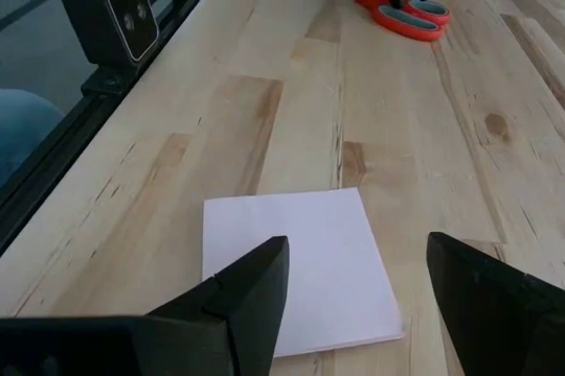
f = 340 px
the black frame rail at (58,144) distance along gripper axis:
7.7 cm
